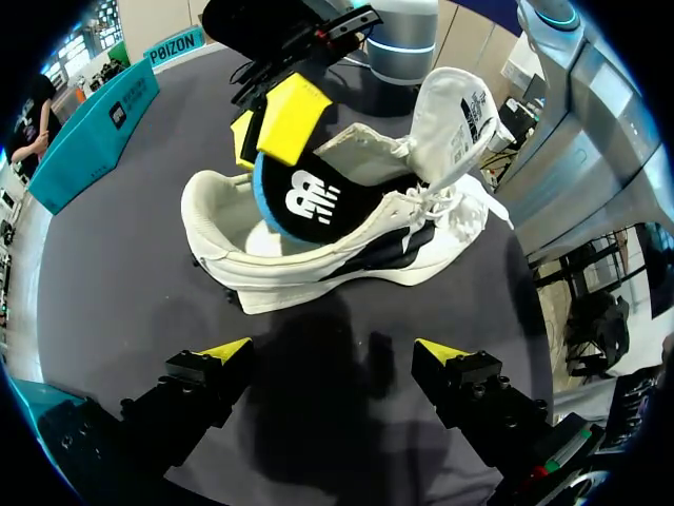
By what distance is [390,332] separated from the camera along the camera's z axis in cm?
19.4

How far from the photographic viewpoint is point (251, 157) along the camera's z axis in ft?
0.308

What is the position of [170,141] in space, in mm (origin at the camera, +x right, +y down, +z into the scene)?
(-282, -198, 263)

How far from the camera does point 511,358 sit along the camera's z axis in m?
0.189

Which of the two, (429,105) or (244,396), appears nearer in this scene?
(429,105)

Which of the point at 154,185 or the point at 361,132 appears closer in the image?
the point at 361,132

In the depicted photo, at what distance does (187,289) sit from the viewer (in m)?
0.188

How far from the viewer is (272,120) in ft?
0.263

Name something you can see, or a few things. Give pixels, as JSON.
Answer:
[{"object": "insole", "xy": [305, 201]}]

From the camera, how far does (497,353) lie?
191 millimetres

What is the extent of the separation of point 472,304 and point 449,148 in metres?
0.177

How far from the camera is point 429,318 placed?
20.1 centimetres

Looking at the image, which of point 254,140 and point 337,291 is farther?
point 337,291

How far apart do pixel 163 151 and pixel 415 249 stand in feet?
1.295

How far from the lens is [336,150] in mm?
137

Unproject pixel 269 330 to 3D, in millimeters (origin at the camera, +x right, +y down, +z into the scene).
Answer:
(-59, 64, 184)

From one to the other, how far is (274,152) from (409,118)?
34.9cm

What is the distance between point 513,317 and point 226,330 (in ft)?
1.071
